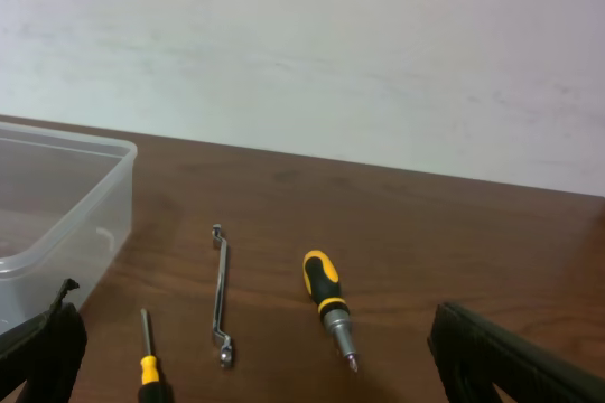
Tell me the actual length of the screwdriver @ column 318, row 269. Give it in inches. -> 4.0 inches
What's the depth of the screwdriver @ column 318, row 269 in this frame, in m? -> 0.334 metres
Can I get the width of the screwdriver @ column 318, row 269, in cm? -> 2.3 centimetres
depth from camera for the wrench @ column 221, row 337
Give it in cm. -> 28.5 centimetres
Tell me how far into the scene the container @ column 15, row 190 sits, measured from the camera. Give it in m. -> 0.374 metres
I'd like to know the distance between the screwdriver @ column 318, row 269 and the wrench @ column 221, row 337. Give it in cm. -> 10.8 centimetres
